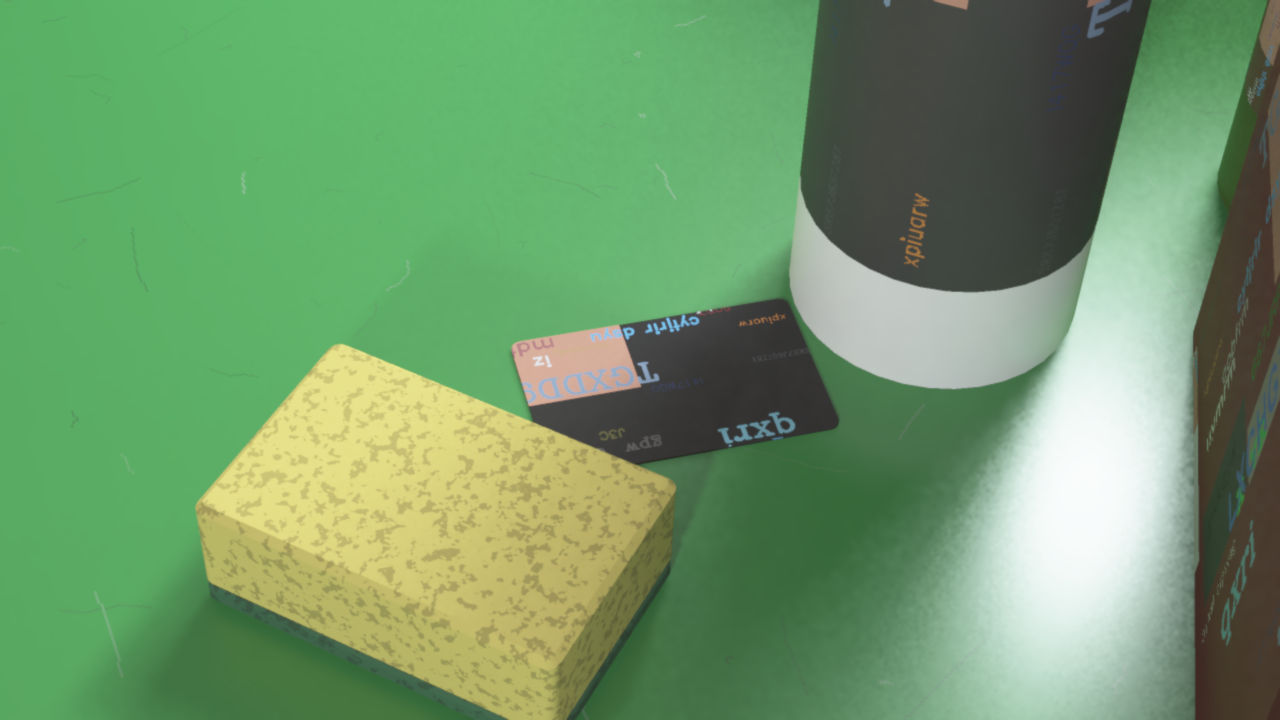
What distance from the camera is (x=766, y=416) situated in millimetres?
660

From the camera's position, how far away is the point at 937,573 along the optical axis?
2.047 ft

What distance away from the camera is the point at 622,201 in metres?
0.722

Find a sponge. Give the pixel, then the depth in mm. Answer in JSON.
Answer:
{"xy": [438, 540], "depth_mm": 577}

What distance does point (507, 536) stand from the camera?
579 millimetres

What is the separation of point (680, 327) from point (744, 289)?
2.7 centimetres

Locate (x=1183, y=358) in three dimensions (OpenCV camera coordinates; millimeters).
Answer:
(162, 0, 683)

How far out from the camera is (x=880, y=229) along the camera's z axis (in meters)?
0.635

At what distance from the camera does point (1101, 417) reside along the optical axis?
0.666 m

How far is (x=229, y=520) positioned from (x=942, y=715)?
0.623 feet

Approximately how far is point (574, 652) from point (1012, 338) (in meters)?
0.176

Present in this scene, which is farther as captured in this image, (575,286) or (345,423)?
(575,286)

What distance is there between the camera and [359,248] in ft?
2.309

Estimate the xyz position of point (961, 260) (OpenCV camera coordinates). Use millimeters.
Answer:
(89, -28, 633)

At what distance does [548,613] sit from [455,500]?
1.71 inches

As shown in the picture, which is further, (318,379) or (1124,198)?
(1124,198)

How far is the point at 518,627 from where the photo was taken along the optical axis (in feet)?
1.835

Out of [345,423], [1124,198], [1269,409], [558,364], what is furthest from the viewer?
[1124,198]
